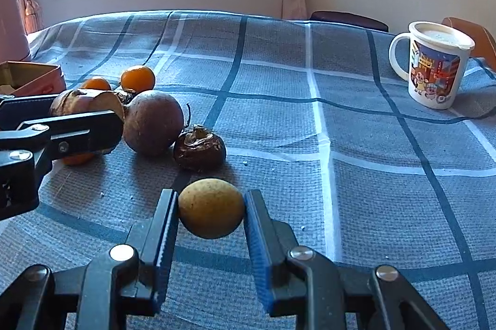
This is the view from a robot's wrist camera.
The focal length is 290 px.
Does a leftward nudge carry the beet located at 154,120 toward the centre or away from the centre of the image?
=> away from the centre
Lit by the same flash from equal distance, which of the beet or the yellow fruit located at 211,207 would block more of the light?
=> the beet
If things can only be pushed leftward in the camera's view, which of the yellow fruit located at 211,207 or the mug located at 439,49 should be pushed to widen the gap between them?
=> the yellow fruit
If the arm's fingers were set just wide enough for the beet, would they be too wide for the yellow fruit located at 211,207?
=> yes
After a horizontal flip of the picture, would the mug sit further to the right or left than the yellow fruit located at 211,207?
=> left
In top-left-origin pixel coordinates, is the y of the mug minus the y of the yellow fruit located at 211,207 positive or negative?
=> negative
